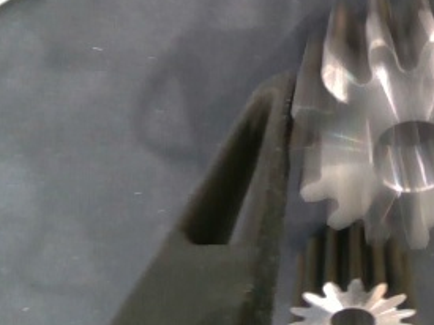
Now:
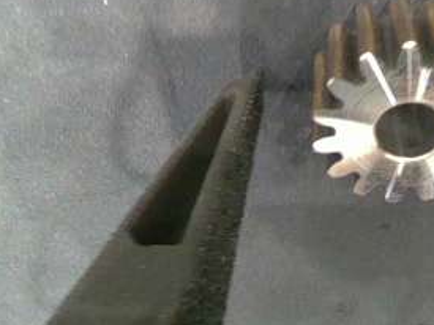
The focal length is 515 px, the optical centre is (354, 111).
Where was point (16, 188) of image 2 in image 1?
[65, 307]
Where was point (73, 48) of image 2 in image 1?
[133, 229]
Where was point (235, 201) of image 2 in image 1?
on the gripper
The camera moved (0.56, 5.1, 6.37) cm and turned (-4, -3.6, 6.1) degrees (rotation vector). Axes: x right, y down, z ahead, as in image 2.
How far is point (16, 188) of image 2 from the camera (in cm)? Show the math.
In image 1: (65, 307)
Lens distortion: small
Without the rotation = (65, 307) rotated by (4, 3.6, -6.1) degrees = (132, 288)
Disparity in x = 132 - 16 = 116 px
Pixels from centre = 132 - 354 = -222 px
Depth = (focal length * move right - pixels from centre * move ahead) / disparity = (515 * 0.56 - (-222) * 6.37) / 116 = (288.4 - (-1414.14)) / 116 = 1702.54 / 116 = 14.7 cm
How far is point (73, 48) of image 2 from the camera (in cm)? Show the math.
In image 1: (133, 229)
Lens distortion: small
Without the rotation = (133, 229) rotated by (4, 3.6, -6.1) degrees = (184, 210)
Disparity in y = 210 - 48 = 162 px
Pixels from centre = 210 - 111 = 99 px
Depth = (focal length * move down - pixels from centre * move ahead) / disparity = (515 * 5.1 - 99 * 6.37) / 162 = (2626.5 - 630.63) / 162 = 1995.87 / 162 = 12.3 cm
